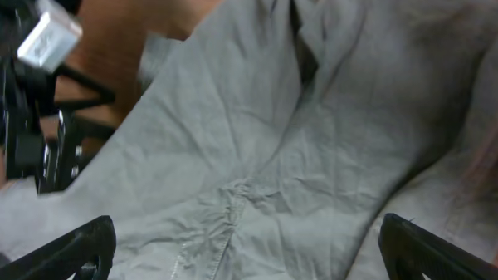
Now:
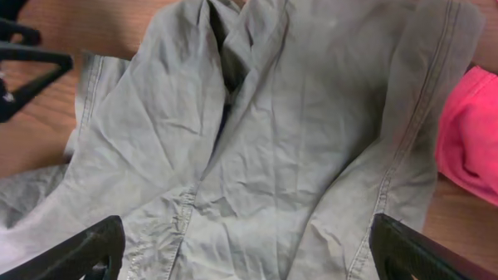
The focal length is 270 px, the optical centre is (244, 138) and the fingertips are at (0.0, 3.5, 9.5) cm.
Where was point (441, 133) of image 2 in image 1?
out of view
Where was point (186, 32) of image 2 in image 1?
[263, 18]
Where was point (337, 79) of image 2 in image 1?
[410, 81]
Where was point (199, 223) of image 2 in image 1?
[252, 216]
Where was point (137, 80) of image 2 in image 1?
[211, 61]
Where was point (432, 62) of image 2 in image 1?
out of view
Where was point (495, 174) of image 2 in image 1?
out of view
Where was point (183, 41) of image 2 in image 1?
[260, 27]
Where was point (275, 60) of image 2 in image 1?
[347, 56]
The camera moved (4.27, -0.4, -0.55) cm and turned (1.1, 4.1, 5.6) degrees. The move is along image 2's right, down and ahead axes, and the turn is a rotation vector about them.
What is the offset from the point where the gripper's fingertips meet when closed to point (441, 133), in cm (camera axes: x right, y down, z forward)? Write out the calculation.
Match in image 1: out of view, so can't triangulate
Depth ≈ 25.3 cm
Right of the camera ≈ 18.7 cm
Down from the camera ≈ -0.5 cm
Offset = (right, down, depth) - fingertips = (18.7, -0.5, 25.3) - (0.0, 3.5, 9.5) = (18.7, -4.0, 15.8) cm
Between the fingers? no
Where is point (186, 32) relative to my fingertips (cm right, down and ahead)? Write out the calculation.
Match in image 1: (263, 18)
Lens distortion: small
Without the rotation = (263, 18) rotated by (-1.1, -4.1, -5.6) degrees = (232, 24)
Parallax in x = 232 - 186 = 46 px
Pixels from centre = 232 - 244 = -12 px
Depth = (focal length × move right - pixels from centre × move ahead) / parallax = (270 × 4.27 - (-12) × (-0.55)) / 46 = (1152.9 - 6.6) / 46 = 1146.3 / 46 = 24.9 cm
Right of the camera = (x - centre x) × depth / focal length = (186 - 244) × 24.9 / 270 = -5.3 cm
Down from the camera = (y - centre y) × depth / focal length = (32 - 138) × 24.9 / 270 = -9.8 cm
Offset = (right, down, depth) - fingertips = (-5.3, -9.8, 24.9) - (0.0, 3.5, 9.5) = (-5.3, -13.3, 15.4) cm
Between the fingers? no
